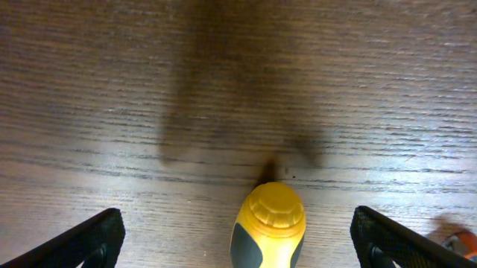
Please find the distance between the yellow-and-black screwdriver near 270,222 and the gripper's fingertips. Tell me briefly.
That's about 1.5cm.
